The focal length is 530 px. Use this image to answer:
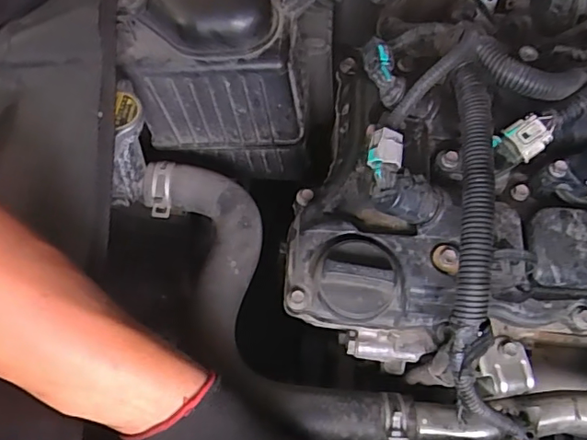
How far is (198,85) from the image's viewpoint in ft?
1.433

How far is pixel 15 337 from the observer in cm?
26.8

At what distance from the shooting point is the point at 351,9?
0.692m

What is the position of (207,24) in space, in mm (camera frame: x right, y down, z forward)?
(-66, -150, 410)

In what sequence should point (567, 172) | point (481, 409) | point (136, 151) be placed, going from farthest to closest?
point (136, 151) → point (567, 172) → point (481, 409)

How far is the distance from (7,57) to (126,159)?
0.118m

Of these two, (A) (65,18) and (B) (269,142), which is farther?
(B) (269,142)

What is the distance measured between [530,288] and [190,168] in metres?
0.288

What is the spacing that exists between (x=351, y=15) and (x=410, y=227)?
1.384ft

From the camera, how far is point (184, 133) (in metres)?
0.491

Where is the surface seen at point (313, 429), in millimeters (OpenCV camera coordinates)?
(14, 151, 384)

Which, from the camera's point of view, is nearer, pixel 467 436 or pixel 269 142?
pixel 467 436

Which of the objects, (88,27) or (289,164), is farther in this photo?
(289,164)

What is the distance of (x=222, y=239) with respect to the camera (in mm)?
437

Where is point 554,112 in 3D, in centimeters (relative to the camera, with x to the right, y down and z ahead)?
(18.8, -7.7, 38.5)

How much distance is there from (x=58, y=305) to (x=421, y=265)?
229 mm

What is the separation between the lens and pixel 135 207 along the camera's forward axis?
52.5 centimetres

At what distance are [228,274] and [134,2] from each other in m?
0.220

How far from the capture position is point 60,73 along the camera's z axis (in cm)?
40.8

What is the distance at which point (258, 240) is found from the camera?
445mm

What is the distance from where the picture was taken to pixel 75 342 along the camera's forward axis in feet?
0.917

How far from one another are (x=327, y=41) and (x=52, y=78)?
26.3 centimetres

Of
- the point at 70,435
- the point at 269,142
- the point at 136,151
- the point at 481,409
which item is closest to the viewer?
the point at 70,435
